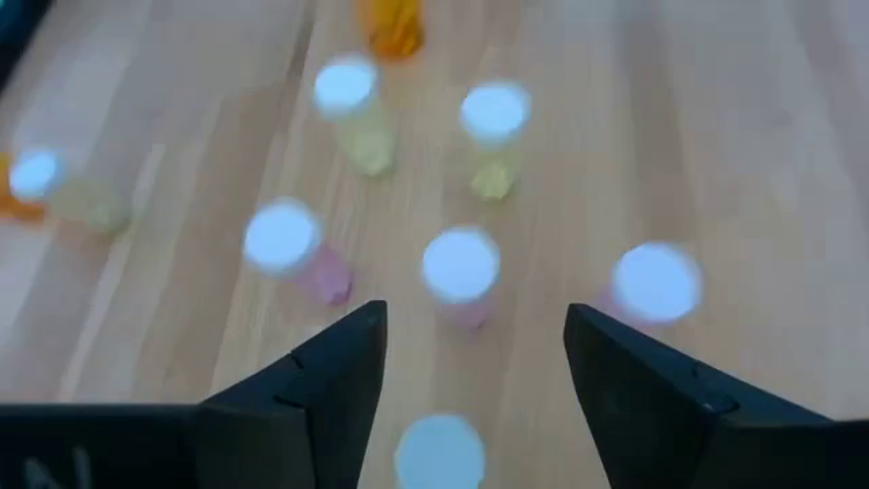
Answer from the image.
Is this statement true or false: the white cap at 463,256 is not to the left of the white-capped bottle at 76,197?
True.

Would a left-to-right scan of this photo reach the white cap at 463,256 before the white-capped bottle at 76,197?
No.

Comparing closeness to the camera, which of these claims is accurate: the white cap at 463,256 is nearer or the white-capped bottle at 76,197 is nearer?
The white cap is nearer.

